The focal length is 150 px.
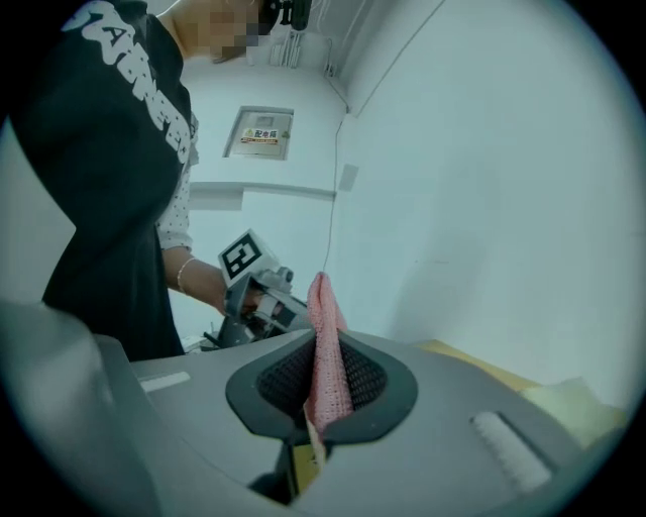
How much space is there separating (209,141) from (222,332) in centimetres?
137.3

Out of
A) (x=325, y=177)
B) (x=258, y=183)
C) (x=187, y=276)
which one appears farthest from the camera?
(x=325, y=177)

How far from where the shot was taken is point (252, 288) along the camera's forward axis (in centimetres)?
18.2

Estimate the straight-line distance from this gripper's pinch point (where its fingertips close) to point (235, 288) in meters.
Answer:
0.114

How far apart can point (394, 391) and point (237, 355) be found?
0.223 ft

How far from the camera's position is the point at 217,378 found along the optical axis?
4.0cm

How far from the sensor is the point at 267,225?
0.974 meters

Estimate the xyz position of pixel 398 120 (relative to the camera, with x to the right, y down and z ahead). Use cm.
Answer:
(35.9, -66.0, 55.7)

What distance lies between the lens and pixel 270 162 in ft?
3.065

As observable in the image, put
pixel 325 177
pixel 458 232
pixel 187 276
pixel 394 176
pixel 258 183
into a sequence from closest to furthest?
pixel 187 276
pixel 458 232
pixel 394 176
pixel 258 183
pixel 325 177

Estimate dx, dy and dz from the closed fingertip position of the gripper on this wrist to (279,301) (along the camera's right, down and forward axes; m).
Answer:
(-0.047, 0.002, 0.067)

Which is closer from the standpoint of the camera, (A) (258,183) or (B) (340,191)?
(A) (258,183)

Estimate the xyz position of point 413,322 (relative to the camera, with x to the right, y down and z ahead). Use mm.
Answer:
(332, 252, 498)

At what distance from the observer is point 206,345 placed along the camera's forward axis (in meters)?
0.720

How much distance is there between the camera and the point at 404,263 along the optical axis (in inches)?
22.49

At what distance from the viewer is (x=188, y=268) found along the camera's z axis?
19.8cm

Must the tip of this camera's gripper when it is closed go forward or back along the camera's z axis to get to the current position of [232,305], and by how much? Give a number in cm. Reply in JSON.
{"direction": "forward", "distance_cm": 4.8}

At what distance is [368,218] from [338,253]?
1.201ft

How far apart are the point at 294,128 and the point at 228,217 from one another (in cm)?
85.2

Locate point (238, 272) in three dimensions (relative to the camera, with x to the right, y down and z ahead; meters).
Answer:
(-0.106, 0.020, 0.172)

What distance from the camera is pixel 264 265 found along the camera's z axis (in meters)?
0.190

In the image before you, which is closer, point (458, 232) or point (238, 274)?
point (238, 274)

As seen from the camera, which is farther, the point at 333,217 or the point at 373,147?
the point at 333,217

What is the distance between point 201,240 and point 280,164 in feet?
2.569

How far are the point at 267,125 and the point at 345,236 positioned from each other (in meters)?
1.097

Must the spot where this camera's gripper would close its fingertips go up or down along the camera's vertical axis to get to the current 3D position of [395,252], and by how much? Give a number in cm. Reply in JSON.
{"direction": "up", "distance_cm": 6.4}

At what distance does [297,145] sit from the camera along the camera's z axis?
0.986 meters
